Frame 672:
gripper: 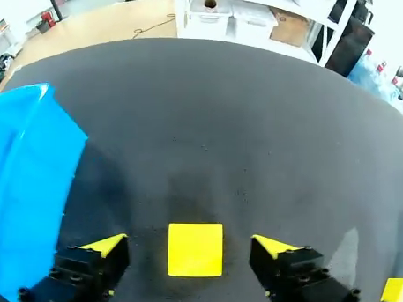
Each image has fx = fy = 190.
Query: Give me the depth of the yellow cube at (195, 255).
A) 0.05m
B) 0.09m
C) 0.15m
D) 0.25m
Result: B
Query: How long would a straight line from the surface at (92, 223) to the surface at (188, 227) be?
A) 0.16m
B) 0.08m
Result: B
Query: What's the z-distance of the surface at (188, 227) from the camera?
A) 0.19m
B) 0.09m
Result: B
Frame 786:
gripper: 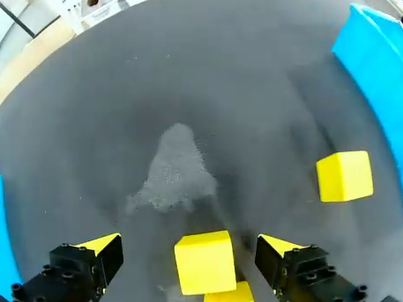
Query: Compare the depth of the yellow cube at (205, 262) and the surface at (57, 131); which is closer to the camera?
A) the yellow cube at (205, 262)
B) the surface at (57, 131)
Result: A
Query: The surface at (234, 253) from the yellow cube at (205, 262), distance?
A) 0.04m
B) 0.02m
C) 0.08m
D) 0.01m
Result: A
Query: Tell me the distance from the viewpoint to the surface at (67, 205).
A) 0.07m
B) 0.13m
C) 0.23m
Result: B
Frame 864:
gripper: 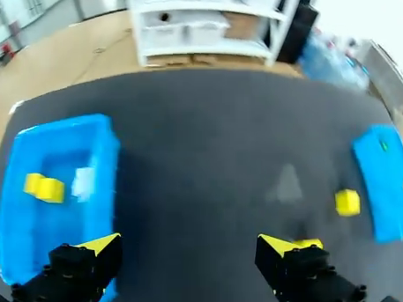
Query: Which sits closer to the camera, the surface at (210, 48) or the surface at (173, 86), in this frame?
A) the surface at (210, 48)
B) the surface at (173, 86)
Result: B
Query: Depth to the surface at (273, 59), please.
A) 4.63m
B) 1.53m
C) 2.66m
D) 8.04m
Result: B
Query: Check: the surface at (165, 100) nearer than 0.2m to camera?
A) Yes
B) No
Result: B
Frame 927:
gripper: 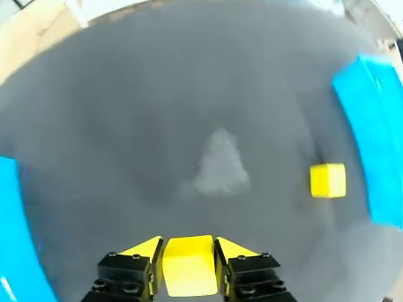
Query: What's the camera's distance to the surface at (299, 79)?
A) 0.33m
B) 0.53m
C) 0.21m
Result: C
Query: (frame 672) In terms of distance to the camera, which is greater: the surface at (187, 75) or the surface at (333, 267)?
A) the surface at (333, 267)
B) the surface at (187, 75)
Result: B
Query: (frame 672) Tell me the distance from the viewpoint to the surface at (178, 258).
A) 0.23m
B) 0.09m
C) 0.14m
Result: B
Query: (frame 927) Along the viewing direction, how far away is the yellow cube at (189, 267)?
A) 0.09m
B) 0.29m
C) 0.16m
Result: A
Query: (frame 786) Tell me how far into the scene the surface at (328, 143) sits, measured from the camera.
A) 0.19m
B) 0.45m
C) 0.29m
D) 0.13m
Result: D
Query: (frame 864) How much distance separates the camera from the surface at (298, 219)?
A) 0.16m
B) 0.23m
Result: B
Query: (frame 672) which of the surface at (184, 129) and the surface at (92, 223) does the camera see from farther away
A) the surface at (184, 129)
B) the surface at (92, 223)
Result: A
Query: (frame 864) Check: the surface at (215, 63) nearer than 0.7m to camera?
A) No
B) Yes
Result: A
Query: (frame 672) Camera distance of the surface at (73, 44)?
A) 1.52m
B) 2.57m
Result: A
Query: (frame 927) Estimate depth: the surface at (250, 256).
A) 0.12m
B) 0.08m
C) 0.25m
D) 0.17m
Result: B
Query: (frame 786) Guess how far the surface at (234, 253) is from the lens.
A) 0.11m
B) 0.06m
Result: A
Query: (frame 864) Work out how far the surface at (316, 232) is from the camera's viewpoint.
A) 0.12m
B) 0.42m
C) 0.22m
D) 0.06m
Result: C
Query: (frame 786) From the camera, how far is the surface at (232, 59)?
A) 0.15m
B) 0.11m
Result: A
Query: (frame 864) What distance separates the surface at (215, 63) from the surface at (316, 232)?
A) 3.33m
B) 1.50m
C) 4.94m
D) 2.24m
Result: B
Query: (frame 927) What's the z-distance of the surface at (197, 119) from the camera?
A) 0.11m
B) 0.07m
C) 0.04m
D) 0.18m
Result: D
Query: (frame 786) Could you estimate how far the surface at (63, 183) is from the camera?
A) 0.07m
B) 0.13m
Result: B
